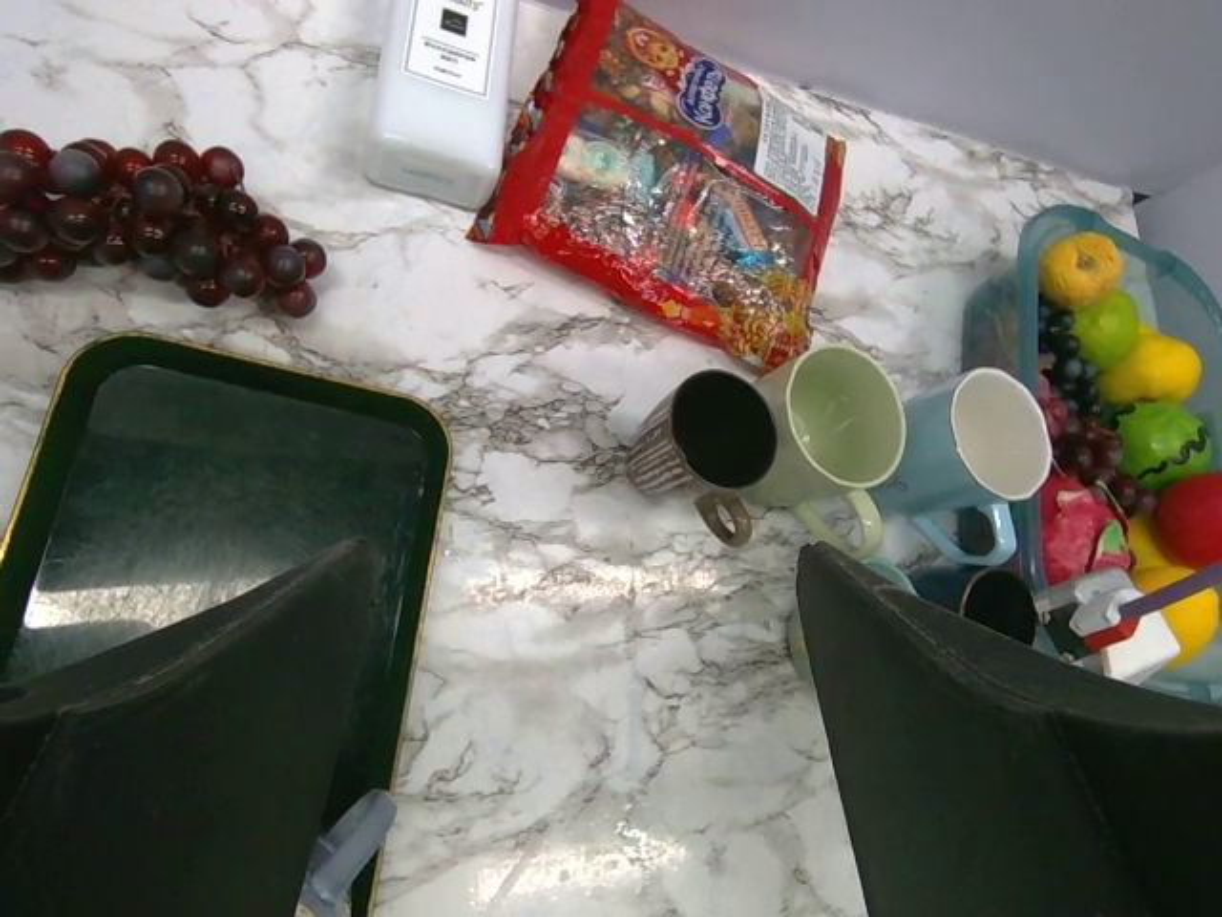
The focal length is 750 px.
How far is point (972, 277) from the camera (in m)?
0.641
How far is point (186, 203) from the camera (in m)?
0.351
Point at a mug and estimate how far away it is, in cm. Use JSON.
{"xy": [711, 434], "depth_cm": 45.0}
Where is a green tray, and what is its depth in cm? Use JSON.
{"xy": [193, 472], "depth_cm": 37.0}
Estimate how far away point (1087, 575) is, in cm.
33.4
